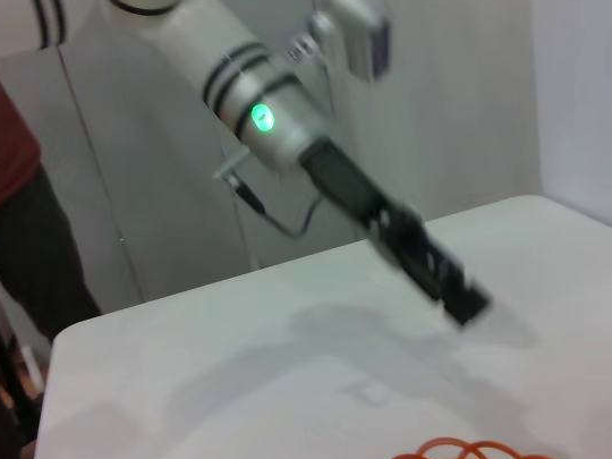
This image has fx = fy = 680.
Operator: How far into the scene is the point at [146, 370], counting from the camera?
Robot: 0.648 m
Operator: Please verify whether the lens is less than 4 m from the point at [135, 111].
Robot: Yep
Operator: how far apart the point at [161, 81] and the point at [520, 26]
Robot: 1.086 m
Operator: Does the point at [161, 81] lie farther from the camera than the point at [520, 26]?
Robot: Yep
Operator: If I'm looking through this camera, how far away is the point at [68, 95]?
Robot: 1.809 m
Operator: Looking at this photo, what's the depth of the point at [519, 185]?
Robot: 1.124 m
